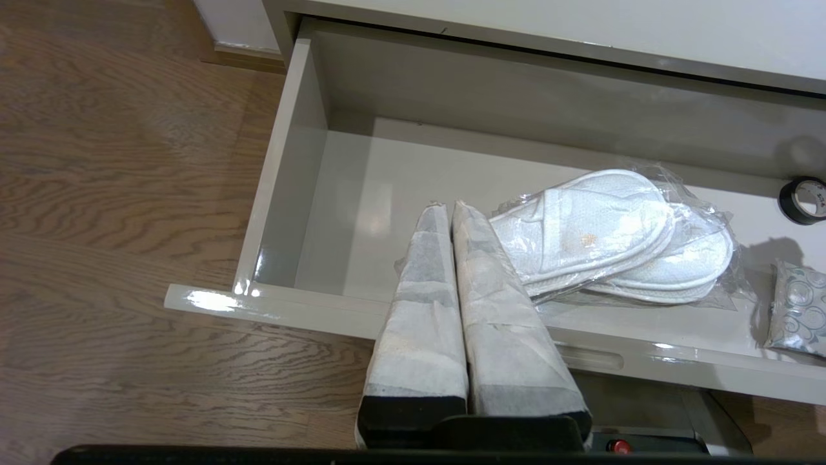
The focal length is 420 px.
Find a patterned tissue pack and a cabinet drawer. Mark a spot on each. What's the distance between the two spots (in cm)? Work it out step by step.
Patterned tissue pack: at (800, 310), depth ≈ 50.6 cm
Cabinet drawer: at (283, 194), depth ≈ 44.0 cm
Gap across the image ≈ 62.2 cm
Depth gap = 50.6 - 44.0 = 6.6 cm
Distance = sqrt(gap across the image^2 + depth gap^2) = sqrt(62.2^2 + 6.6^2) = 62.5 cm
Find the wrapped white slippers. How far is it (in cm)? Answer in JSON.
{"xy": [600, 233], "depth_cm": 48.0}
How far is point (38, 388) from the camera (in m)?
0.88
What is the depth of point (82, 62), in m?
1.08
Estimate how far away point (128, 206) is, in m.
0.98
